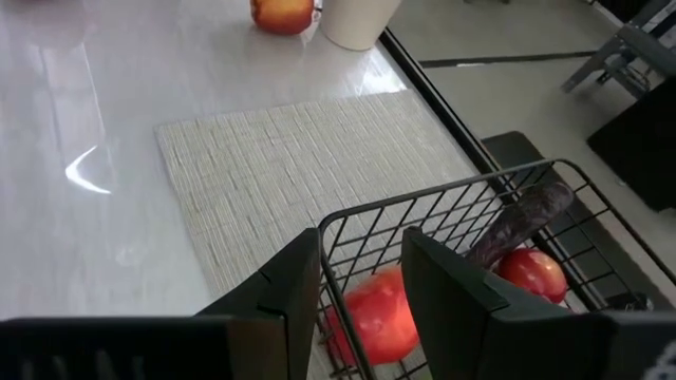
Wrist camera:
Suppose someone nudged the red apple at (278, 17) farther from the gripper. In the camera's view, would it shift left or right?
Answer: Left.
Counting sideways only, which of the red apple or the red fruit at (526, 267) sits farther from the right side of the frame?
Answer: The red apple.
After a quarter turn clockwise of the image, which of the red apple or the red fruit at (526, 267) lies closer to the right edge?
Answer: The red apple.
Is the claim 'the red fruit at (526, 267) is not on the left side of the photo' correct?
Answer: Yes.
